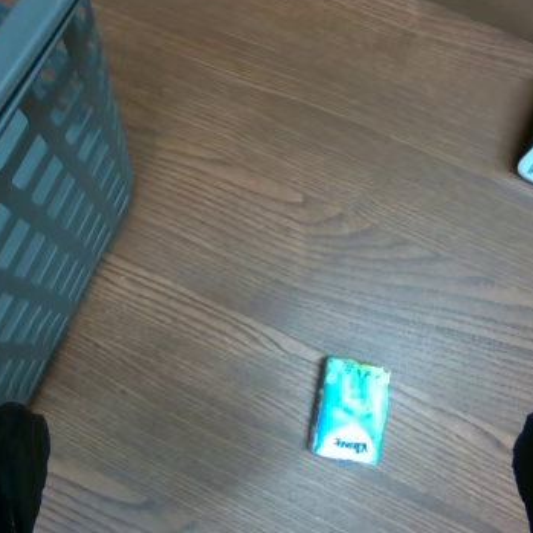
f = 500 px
With the gripper camera view in mind, would the pale green printed packet at (355, 394) be wider than 3 centimetres? (yes/no) Yes
Which way must the pale green printed packet at (355, 394) move to be centred horizontally in the photo, right or left? Left
